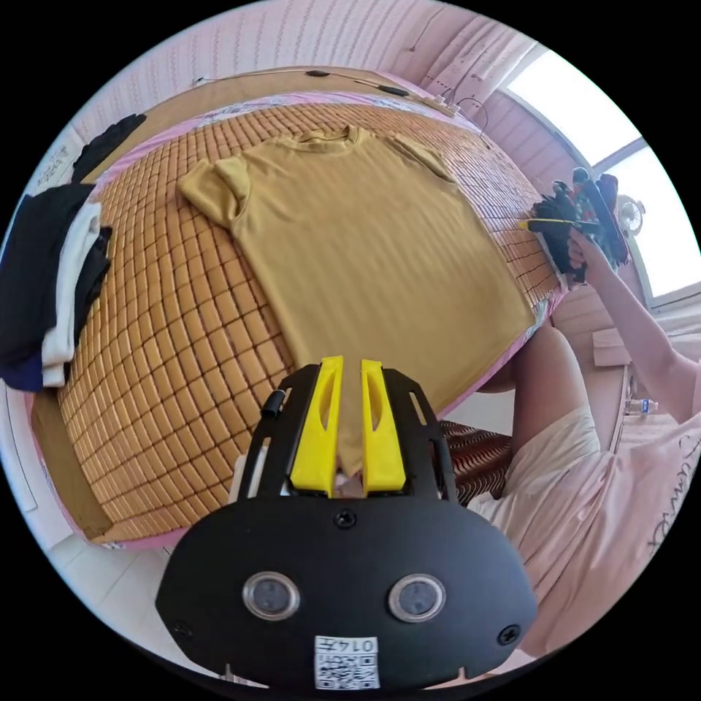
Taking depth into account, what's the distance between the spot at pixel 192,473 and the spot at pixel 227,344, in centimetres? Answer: 20.5 centimetres
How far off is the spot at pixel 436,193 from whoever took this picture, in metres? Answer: 0.386 metres
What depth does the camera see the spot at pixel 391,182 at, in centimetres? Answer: 35.8 centimetres
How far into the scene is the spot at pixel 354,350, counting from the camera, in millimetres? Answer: 295 millimetres
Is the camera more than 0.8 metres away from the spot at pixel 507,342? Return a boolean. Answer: false
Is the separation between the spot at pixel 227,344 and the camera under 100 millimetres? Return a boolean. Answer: false
